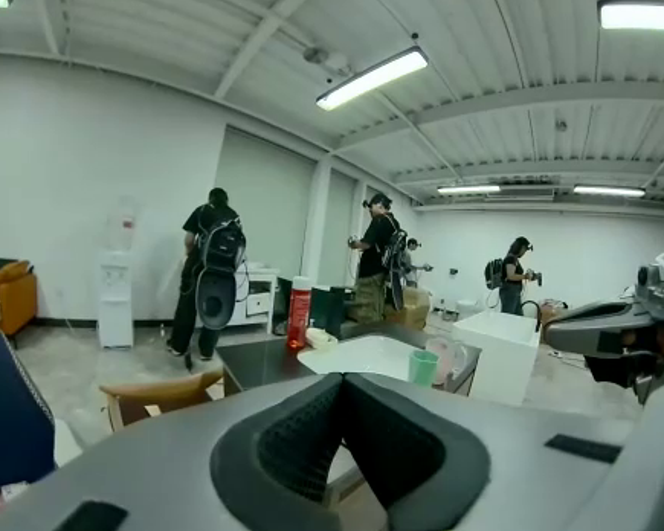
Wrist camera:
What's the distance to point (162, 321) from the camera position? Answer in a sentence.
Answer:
It's about 2.28 m away.
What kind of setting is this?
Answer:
A white-walled indoor workspace
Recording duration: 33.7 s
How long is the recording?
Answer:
The recording lasts 33.7 s.
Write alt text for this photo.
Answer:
Several people wearing backpacks stand around a bright room, seen from behind a dark gripper.
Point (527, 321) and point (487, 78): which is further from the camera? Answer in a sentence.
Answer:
I think point (527, 321).
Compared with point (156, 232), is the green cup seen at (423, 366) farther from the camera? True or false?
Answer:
false
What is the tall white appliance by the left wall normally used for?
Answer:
Dispensing drinking water
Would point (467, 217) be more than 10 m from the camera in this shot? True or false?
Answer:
false
